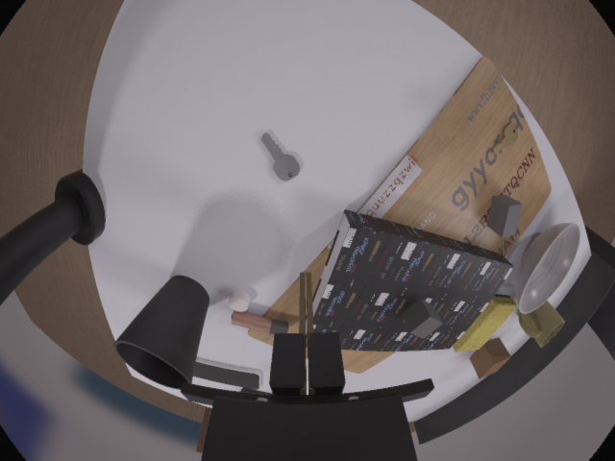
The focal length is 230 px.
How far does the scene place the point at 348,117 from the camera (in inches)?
6.15

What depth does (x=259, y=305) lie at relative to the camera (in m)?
0.243

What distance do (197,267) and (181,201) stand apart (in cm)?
7.4

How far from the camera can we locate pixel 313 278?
0.222 meters

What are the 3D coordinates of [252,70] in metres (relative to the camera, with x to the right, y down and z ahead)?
(-0.042, -0.120, 0.137)

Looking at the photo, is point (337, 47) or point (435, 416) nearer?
point (337, 47)

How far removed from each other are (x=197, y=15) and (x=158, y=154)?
0.419 ft

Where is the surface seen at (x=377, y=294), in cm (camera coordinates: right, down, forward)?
(6.4, 5.9, 19.7)

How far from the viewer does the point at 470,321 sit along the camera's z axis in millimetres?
232

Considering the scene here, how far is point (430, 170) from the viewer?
0.172 metres

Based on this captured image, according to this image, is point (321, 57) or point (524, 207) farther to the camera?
point (524, 207)

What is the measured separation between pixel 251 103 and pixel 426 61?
0.147 m

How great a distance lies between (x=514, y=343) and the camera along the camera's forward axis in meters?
0.362

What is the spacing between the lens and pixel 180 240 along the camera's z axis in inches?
8.01

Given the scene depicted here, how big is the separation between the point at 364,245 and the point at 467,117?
0.150 metres

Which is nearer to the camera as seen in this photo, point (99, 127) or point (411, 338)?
point (99, 127)

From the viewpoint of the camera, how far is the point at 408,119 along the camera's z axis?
0.155 metres
